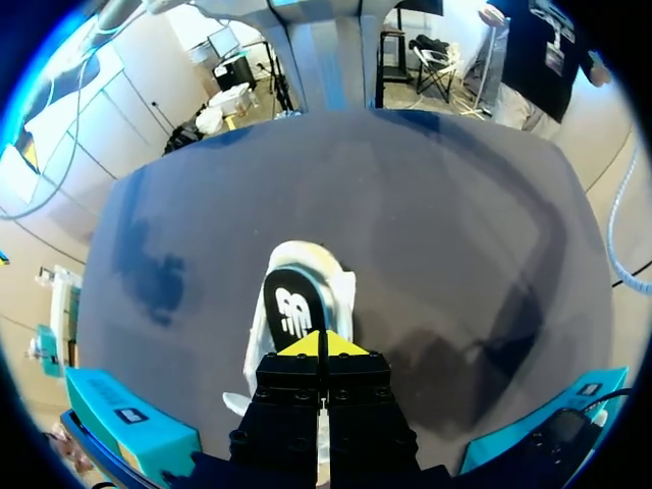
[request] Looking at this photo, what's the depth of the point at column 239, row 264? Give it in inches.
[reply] 11.9 inches
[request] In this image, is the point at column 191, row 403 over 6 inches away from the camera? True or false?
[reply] true
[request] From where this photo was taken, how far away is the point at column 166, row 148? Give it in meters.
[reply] 1.673 meters
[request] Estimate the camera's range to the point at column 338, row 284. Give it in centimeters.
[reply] 18.4 centimeters
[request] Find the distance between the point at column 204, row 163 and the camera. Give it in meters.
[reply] 0.416 meters
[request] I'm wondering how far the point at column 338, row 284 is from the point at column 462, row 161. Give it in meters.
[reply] 0.344 meters
